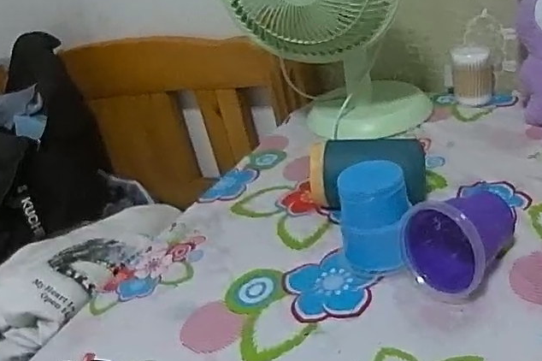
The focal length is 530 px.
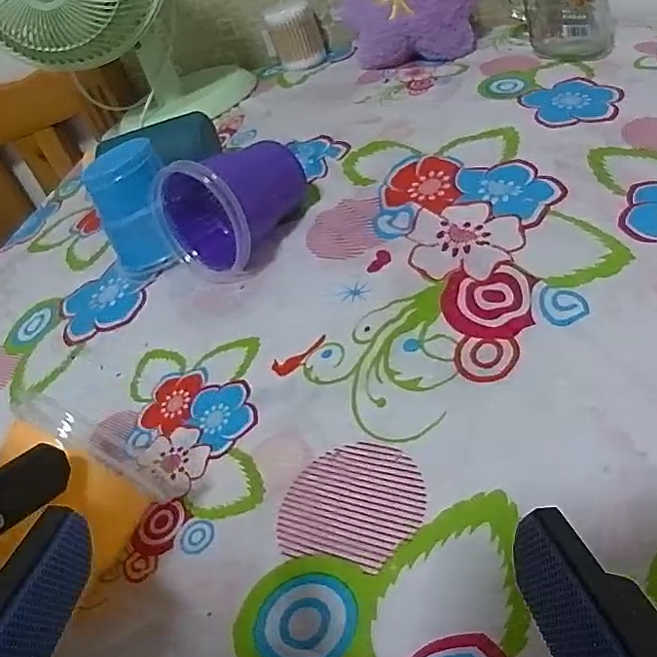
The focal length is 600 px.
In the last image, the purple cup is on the left.
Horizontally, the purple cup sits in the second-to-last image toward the right.
